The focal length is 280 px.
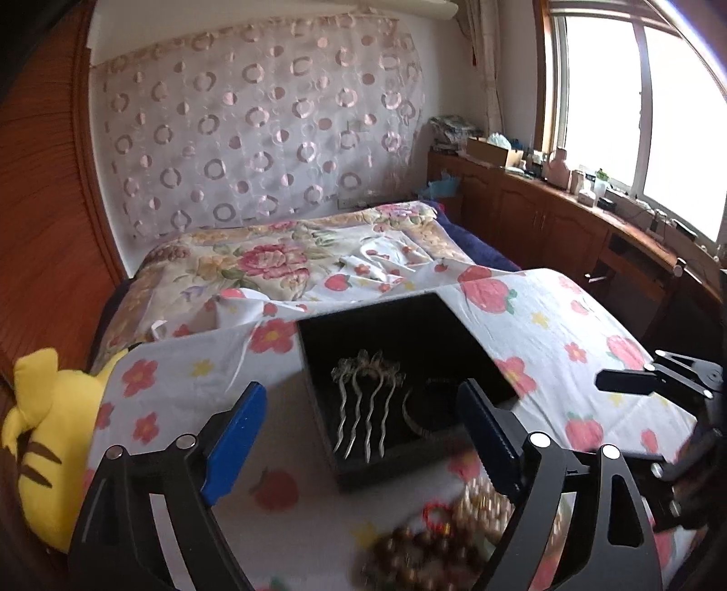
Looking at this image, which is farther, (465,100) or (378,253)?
(465,100)

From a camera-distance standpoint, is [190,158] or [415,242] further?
[190,158]

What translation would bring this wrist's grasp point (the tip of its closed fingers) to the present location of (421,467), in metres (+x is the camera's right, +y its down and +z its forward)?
(0.041, 0.076, 0.041)

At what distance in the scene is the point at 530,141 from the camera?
4.654 ft

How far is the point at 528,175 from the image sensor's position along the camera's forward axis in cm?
134.3

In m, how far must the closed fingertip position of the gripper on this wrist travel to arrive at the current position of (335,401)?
0.101

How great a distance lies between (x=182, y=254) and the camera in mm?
941

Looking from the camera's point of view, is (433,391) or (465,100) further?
(465,100)

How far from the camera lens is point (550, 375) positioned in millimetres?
234

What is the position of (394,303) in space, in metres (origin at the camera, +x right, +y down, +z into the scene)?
(0.027, -0.005, 0.237)

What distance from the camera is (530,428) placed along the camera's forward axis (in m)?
0.193

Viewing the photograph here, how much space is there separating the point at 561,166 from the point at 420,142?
1.111 metres

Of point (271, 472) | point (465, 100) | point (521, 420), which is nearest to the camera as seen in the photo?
point (271, 472)

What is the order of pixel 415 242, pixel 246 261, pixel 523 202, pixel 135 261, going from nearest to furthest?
pixel 246 261 → pixel 415 242 → pixel 523 202 → pixel 135 261

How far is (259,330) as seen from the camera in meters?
0.292

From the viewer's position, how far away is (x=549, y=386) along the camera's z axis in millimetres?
224

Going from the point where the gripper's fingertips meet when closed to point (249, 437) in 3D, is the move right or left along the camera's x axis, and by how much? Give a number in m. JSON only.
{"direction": "left", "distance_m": 0.042}

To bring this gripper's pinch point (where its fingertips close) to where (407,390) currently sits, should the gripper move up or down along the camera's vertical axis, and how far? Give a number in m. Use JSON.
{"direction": "down", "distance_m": 0.033}

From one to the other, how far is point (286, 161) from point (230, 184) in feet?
1.378

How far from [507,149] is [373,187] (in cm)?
102.3

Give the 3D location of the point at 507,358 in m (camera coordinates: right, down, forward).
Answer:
(0.148, 0.050, 0.257)

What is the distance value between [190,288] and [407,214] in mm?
970

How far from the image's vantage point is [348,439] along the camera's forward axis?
0.195 metres

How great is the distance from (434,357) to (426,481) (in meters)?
0.115

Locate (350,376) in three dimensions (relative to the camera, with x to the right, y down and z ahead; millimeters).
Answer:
(-11, 57, 233)

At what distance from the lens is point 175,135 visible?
1238mm

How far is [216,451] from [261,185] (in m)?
1.973
